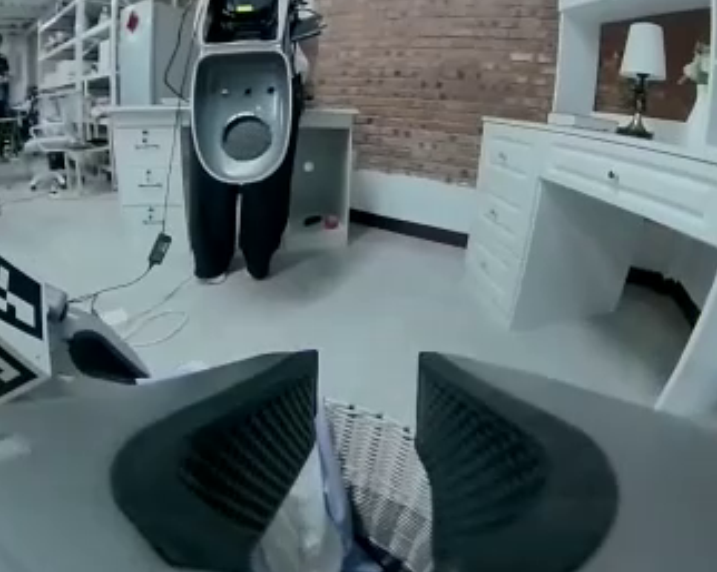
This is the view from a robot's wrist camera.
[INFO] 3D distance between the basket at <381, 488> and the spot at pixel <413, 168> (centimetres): 168
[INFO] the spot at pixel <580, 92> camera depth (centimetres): 114
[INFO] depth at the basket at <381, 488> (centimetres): 46
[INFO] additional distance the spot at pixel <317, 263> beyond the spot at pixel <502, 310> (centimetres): 39
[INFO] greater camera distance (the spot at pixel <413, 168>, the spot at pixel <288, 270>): spot at pixel <413, 168>
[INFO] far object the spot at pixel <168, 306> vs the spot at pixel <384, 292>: spot at pixel <384, 292>
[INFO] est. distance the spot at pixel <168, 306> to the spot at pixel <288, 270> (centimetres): 54
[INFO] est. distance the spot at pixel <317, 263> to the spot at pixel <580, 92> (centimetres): 144
